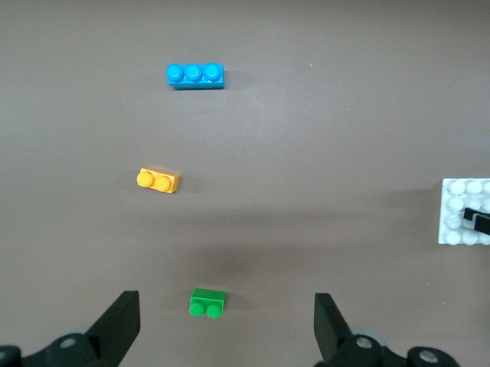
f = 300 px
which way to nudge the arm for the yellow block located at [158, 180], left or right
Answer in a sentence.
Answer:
The yellow block located at [158, 180] lies to the gripper's left.
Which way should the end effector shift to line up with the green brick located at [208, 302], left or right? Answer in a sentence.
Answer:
Aligning the TCP with the green brick located at [208, 302] requires a shift to the left.
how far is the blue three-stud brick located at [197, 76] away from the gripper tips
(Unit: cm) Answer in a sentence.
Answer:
The straight-line distance between the gripper tips and the blue three-stud brick located at [197, 76] is 41.5 cm.
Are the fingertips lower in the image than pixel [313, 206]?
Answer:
Yes.
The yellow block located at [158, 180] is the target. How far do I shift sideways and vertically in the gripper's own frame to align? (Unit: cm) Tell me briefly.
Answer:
Go 14.4 cm left and 4.2 cm up.
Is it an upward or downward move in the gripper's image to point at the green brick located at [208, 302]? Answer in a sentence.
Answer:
In the gripper's camera frame, the direction toward the green brick located at [208, 302] is down.
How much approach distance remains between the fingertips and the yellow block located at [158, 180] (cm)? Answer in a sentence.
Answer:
The remaining forward travel before the fingers are even with the yellow block located at [158, 180] is 35.5 cm.
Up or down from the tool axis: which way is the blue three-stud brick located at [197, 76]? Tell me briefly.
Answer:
Shift up.
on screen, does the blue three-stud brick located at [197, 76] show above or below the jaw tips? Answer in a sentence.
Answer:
The blue three-stud brick located at [197, 76] appears above the jaw tips in the 2D image.
